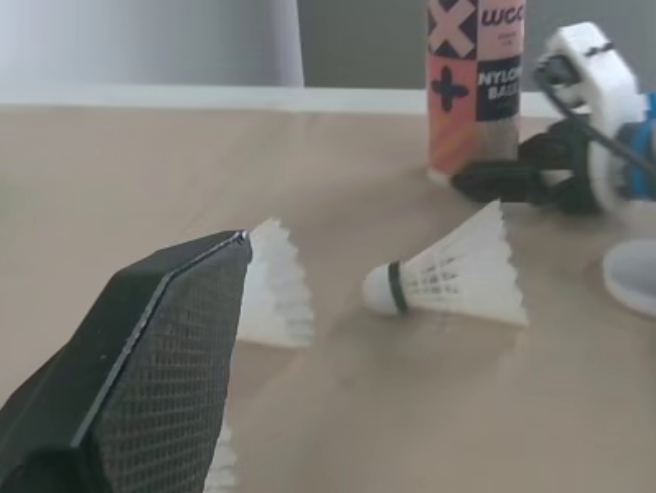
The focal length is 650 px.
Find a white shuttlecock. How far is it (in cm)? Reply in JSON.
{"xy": [463, 276], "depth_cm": 30.6}
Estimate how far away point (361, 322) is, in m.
0.31
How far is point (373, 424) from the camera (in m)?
0.25
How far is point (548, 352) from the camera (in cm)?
29.6
